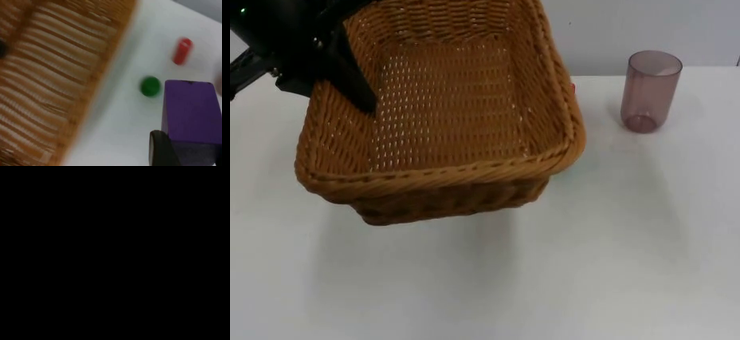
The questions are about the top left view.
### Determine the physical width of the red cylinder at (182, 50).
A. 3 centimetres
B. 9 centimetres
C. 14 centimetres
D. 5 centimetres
A

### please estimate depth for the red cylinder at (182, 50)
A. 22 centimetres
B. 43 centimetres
B

